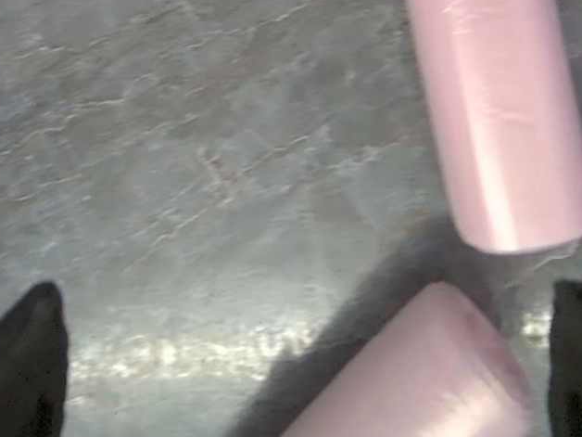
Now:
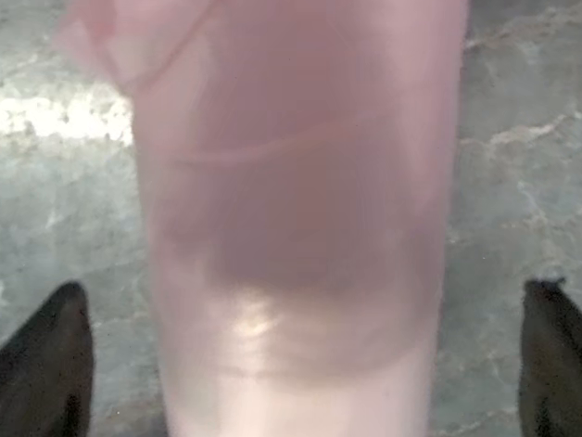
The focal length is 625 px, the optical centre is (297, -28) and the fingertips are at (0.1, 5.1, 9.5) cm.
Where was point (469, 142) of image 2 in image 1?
out of view
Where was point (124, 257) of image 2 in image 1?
[390, 96]
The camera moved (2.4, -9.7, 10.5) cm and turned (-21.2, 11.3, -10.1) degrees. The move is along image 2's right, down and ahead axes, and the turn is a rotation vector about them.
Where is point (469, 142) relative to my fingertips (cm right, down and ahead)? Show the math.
Match in image 1: out of view, so can't triangulate
Depth by eye ≈ 12.1 cm
Right of the camera ≈ 3.3 cm
Down from the camera ≈ 3.1 cm
From the fingertips = (right, down, depth) - fingertips = (3.3, 3.1, 12.1) - (0.1, 5.1, 9.5) = (3.2, -2.0, 2.6) cm
Would closing now pinch that exact spot? no
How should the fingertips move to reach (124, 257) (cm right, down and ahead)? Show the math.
Match in image 1: (390, 96)
Lens distortion: small
Without the rotation = (390, 96) rotated by (21.2, -11.3, 10.1) degrees = (263, -134)
Shift in y = -134 - 257 = -391 px
Pixels from centre = -134 - (-28) = -106 px
Depth = (focal length · move down - pixels from centre · move ahead) / shift = (625 · (-9.7) - (-106) · 10.5) / (-391) = (-6062.5 - (-1113)) / (-391) = -4949.5 / (-391) = 12.7 cm
Right of the camera ≈ -3.5 cm
Down from the camera ≈ 5.4 cm
From the fingertips = (right, down, depth) - fingertips = (-3.5, 5.4, 12.7) - (0.1, 5.1, 9.5) = (-3.6, 0.3, 3.2) cm
Would closing now pinch that exact spot? no
